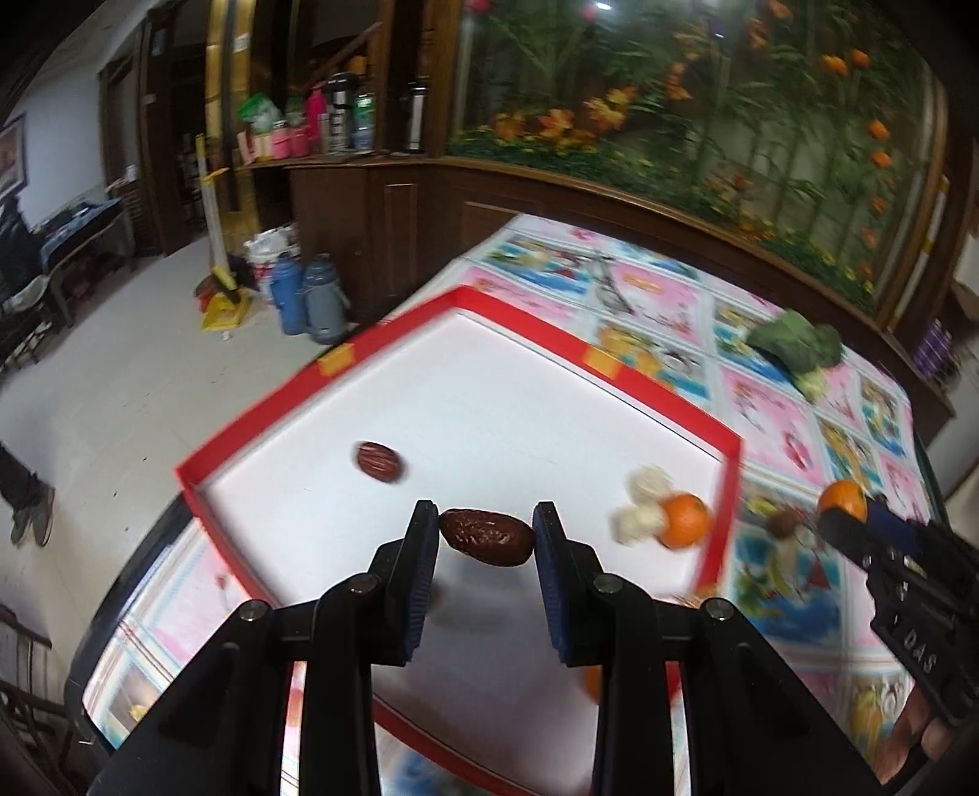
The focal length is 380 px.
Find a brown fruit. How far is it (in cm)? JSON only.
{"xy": [491, 537], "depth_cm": 11.2}
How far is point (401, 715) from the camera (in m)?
0.12
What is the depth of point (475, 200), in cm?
115.1
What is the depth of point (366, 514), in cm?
18.1
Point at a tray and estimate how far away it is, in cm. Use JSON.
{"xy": [501, 410], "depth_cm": 24.4}
